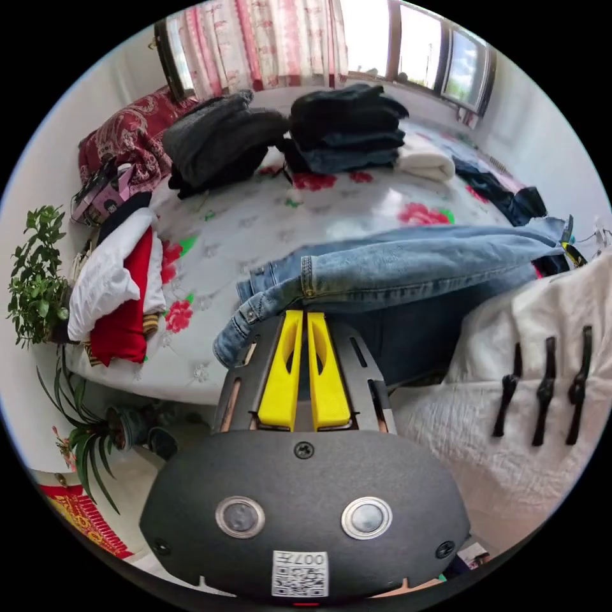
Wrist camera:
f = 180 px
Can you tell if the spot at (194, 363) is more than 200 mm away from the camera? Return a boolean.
true

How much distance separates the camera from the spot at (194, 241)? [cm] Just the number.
43.3

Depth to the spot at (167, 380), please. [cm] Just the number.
29.9

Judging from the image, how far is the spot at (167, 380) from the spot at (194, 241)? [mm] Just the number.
376

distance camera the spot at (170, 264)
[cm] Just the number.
41.0

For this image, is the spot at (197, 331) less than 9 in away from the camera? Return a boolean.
false

